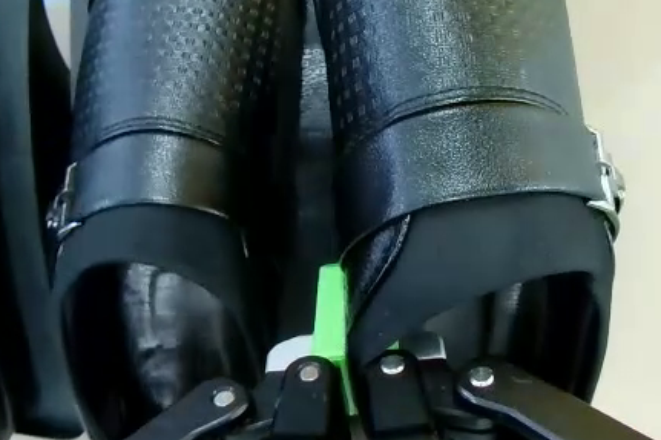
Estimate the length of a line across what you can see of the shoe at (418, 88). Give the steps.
Actual size ≈ 6.2 cm
Edge pixels: (330, 97), (575, 73)
Size in the image = √((575 - 330)² + (97 - 73)²) = 246 px
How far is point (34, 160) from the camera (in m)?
0.220
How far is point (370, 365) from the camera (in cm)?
10.4
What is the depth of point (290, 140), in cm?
19.8
